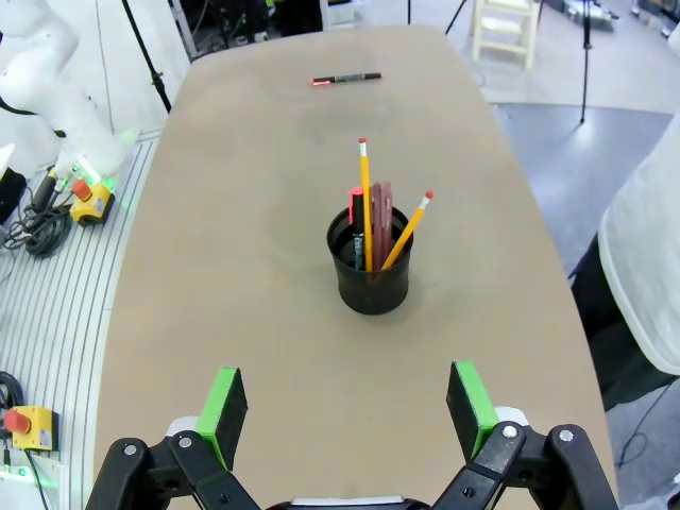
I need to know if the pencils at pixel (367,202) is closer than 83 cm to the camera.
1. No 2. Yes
2

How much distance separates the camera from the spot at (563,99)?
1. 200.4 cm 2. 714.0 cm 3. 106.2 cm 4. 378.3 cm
1

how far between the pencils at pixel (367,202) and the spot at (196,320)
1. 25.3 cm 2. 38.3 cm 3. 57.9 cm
1

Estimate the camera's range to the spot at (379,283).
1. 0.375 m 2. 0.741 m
1

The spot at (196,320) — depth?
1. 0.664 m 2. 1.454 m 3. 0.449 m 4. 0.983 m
3

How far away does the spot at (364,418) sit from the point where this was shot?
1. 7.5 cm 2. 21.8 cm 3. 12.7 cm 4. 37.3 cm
4

